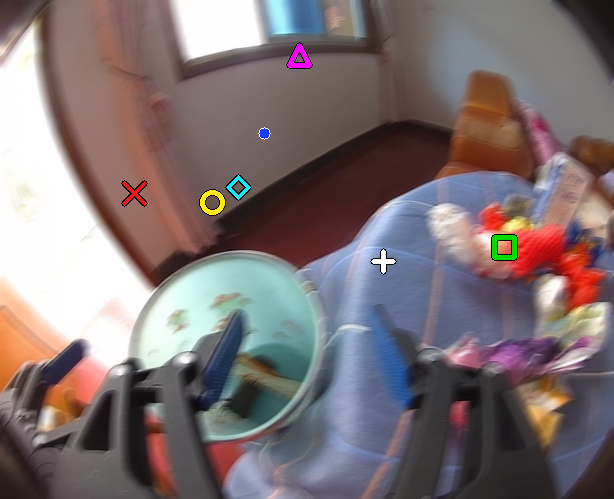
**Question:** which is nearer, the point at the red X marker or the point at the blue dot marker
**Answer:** The point at the red X marker

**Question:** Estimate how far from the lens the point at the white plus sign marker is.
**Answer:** 22.7 cm

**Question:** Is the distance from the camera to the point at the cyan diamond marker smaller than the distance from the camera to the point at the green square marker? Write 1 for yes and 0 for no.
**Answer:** 0

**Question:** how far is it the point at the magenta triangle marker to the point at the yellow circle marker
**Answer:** 102.9 cm

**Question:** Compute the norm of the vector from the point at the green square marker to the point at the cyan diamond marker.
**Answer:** 124.0 cm

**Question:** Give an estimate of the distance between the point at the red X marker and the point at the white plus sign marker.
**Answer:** 99.4 cm

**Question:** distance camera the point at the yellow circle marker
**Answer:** 114.1 cm

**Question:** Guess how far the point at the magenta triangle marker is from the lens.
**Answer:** 106.4 cm

